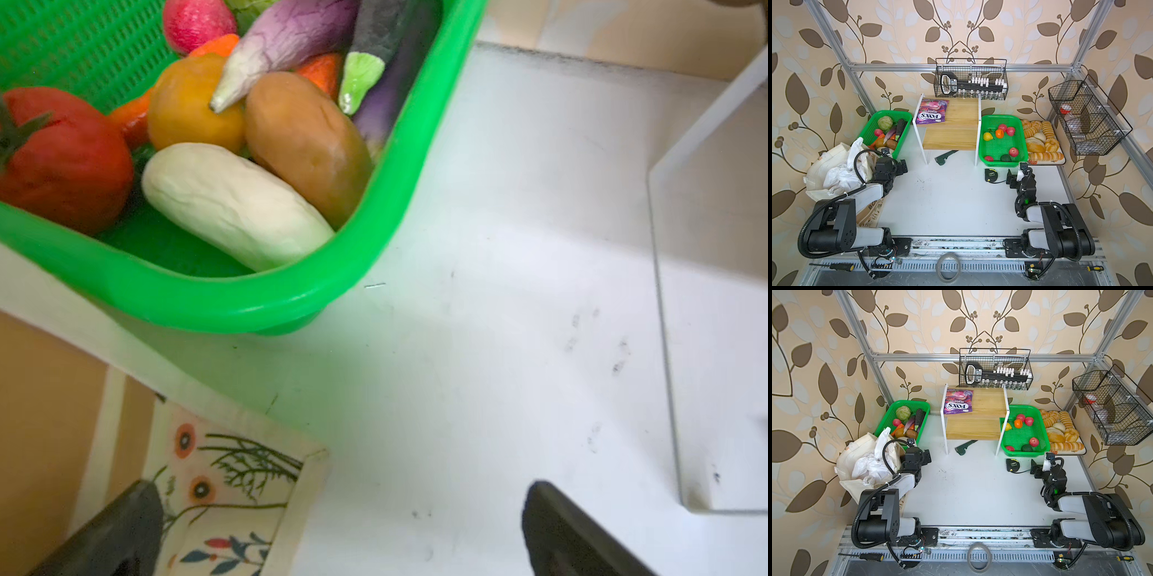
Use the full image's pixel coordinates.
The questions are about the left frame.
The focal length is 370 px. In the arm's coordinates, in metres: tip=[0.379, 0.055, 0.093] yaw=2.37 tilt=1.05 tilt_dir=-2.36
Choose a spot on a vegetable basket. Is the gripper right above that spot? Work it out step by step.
Vegetable basket: pixel (215, 303)
Spot straight below the gripper: (335, 528)
Offset right in the picture ≈ -0.037 m
Offset up in the picture ≈ 0.049 m
Picture right, in the arm's axes = (cos(yaw), sin(yaw)) = (cos(2.37), sin(2.37)) = (-0.717, 0.697)
Picture up, in the arm's axes = (-sin(yaw), cos(yaw)) = (-0.697, -0.717)
Move = offset right × picture right + offset up × picture up = -0.037 × (-0.717, 0.697) + 0.049 × (-0.697, -0.717) = (-0.008, -0.061) m
Target = tip + move = (0.379, 0.055) + (-0.008, -0.061) = (0.371, -0.006) m
Distance to move = √((-0.008)² + (-0.061)²) = 0.062 m
Lined up (within 0.02 m)? 0.062 ≥ 0.02, so no
